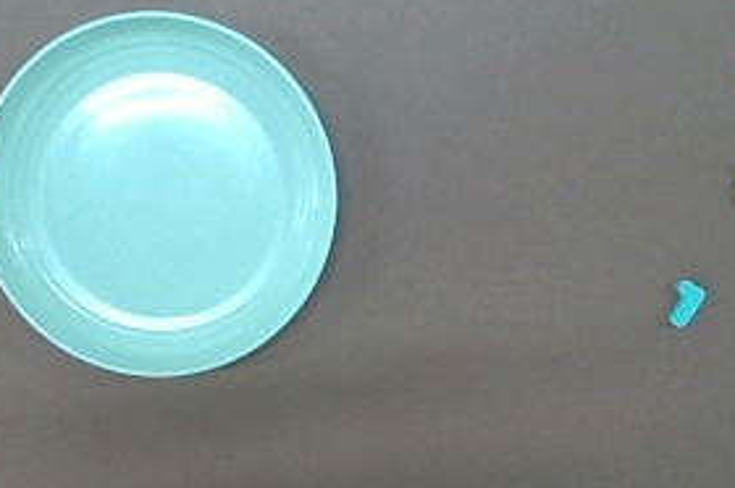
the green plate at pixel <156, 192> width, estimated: 20 cm
